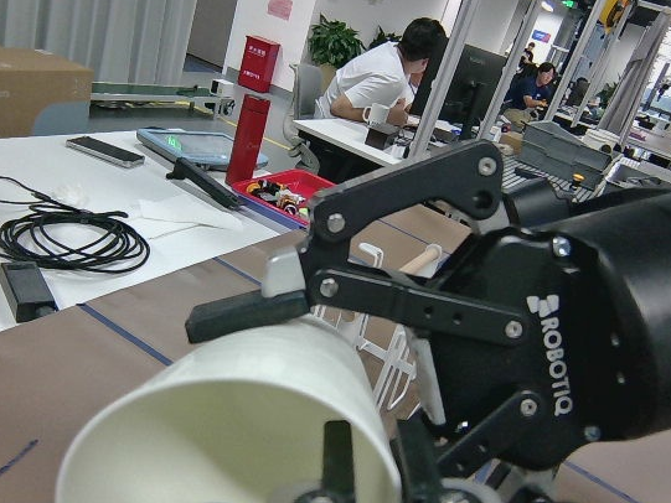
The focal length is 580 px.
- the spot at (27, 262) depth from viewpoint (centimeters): 80.5
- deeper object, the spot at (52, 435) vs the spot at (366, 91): spot at (366, 91)
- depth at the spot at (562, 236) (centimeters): 17.8
